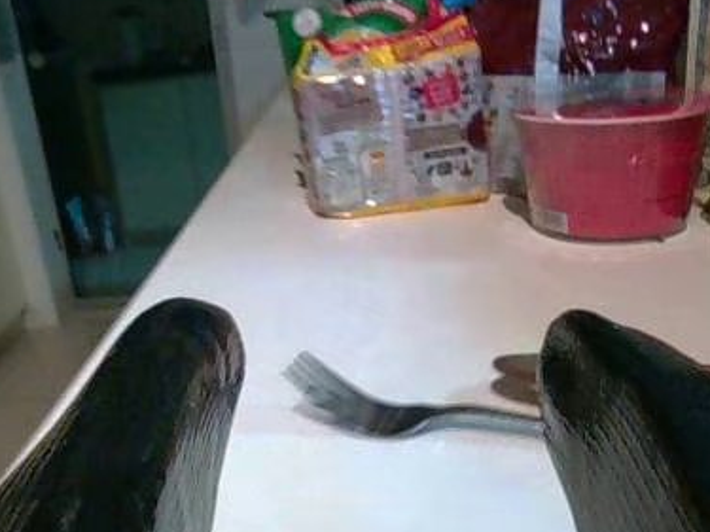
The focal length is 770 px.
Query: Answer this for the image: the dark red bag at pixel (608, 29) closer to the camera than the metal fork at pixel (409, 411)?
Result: nope
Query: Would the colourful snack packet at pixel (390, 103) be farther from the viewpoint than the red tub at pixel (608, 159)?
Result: yep
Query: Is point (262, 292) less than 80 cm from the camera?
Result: yep
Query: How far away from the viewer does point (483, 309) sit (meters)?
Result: In camera coordinates, point (483, 309) has a depth of 0.43 m.
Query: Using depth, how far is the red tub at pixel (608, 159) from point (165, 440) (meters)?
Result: As the crow flies, the red tub at pixel (608, 159) to point (165, 440) is 0.45 m.
